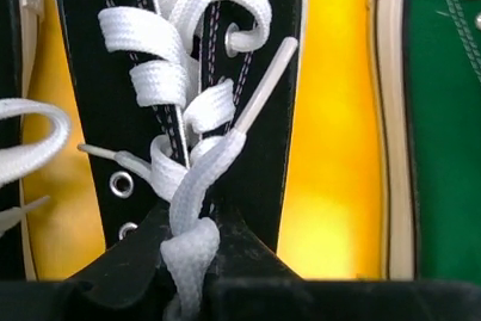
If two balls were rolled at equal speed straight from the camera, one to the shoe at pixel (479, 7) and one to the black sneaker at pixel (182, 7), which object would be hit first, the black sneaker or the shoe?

the black sneaker

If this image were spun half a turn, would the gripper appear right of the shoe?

yes

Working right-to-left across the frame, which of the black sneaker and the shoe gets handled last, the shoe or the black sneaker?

the black sneaker

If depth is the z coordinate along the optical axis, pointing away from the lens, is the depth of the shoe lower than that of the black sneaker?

no

